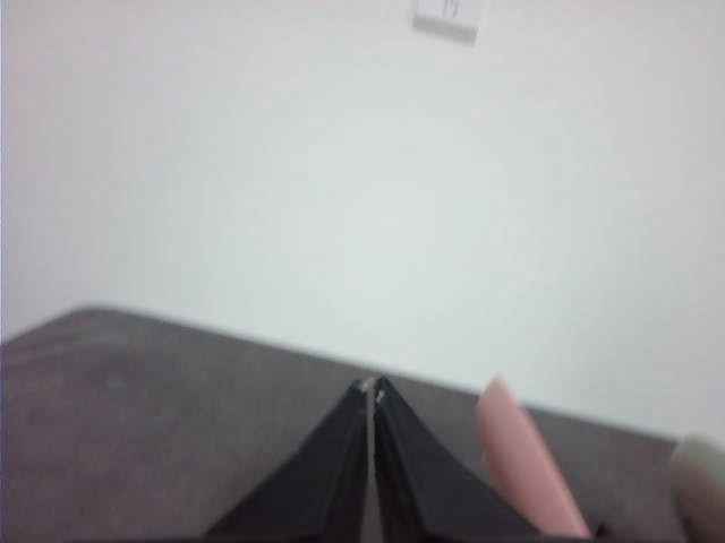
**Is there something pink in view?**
Yes, a long pink object is visible at the lower right.

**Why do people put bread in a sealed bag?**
A sealed bag keeps the bread from drying out and going stale quickly.

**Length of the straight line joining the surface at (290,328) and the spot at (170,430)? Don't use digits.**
Twenty-eight centimetres

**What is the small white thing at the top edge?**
It is a pale, box-like object with dark markings, mounted on the wall.

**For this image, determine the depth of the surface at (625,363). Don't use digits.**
Seventy-four centimetres

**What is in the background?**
A plain, pale wall rises behind a dark grey surface.

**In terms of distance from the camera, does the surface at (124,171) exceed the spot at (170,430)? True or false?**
True

